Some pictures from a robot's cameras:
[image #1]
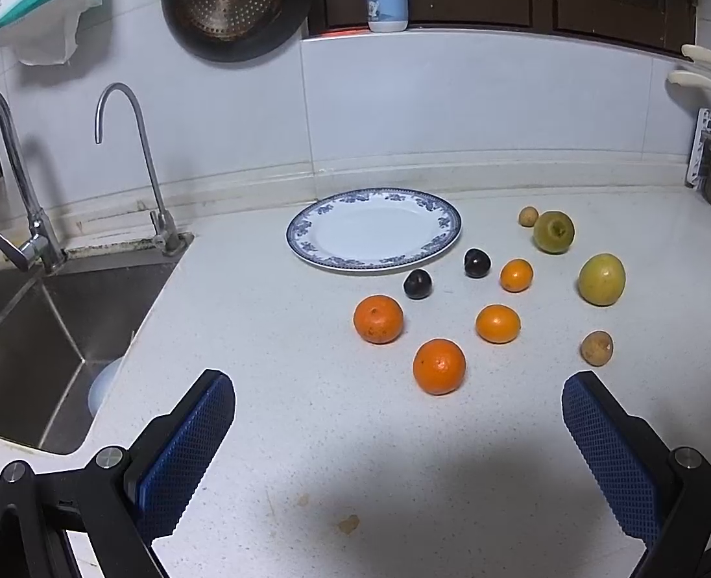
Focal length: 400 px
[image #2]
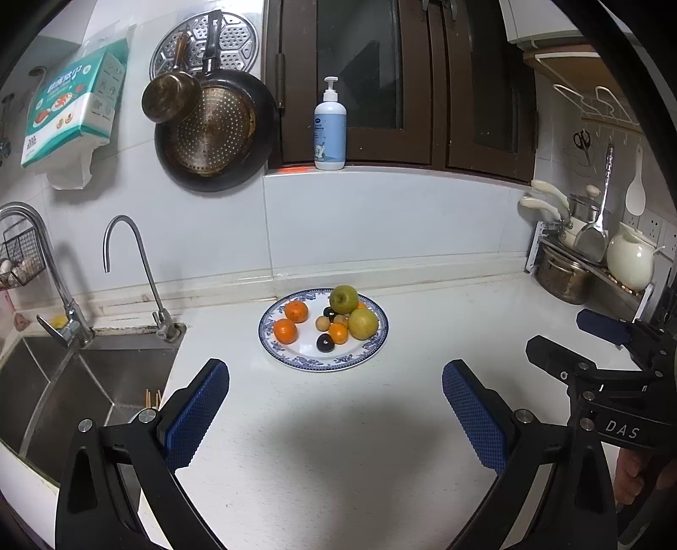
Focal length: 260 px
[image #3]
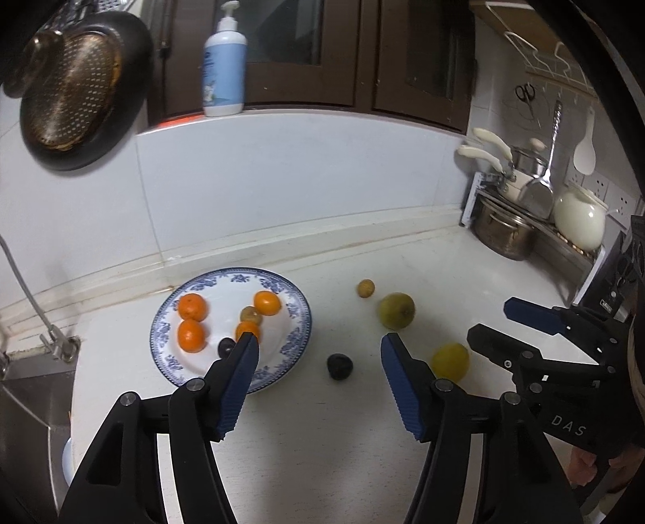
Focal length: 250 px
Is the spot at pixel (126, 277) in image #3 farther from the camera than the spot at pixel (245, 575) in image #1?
Yep
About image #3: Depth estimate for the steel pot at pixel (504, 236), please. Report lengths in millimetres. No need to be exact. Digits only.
469
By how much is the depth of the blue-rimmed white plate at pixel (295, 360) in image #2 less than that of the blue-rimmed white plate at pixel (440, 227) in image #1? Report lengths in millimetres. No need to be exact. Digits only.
114
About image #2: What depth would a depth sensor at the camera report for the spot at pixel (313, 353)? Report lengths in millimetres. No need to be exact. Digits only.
381
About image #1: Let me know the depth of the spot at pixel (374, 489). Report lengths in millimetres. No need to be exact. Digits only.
227
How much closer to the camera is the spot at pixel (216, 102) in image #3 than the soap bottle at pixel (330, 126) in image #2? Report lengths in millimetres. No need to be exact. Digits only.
145
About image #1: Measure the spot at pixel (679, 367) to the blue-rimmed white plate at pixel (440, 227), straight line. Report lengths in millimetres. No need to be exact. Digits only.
316
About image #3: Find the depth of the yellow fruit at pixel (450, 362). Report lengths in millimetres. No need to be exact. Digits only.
228
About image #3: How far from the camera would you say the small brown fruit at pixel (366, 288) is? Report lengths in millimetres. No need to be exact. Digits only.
352
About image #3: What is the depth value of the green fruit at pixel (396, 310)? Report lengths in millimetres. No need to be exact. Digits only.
292
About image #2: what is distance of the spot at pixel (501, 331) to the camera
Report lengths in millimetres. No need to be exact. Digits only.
412
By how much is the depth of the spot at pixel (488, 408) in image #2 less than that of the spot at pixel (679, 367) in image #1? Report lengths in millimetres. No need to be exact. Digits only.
182
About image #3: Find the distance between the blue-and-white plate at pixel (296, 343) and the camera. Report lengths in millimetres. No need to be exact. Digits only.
277
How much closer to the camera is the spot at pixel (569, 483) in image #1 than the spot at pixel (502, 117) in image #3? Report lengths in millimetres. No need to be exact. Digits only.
252
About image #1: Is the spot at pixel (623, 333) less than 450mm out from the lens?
Yep
